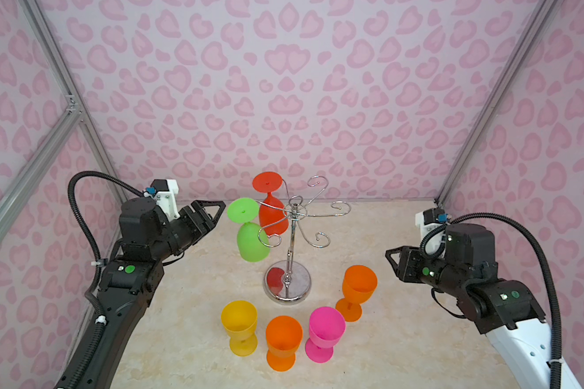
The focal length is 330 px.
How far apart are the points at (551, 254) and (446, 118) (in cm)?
47.4
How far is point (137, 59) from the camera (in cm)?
87.8
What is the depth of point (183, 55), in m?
0.873
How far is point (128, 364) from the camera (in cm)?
86.0
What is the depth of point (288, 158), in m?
1.128
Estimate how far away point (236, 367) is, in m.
0.860
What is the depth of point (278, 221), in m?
0.743
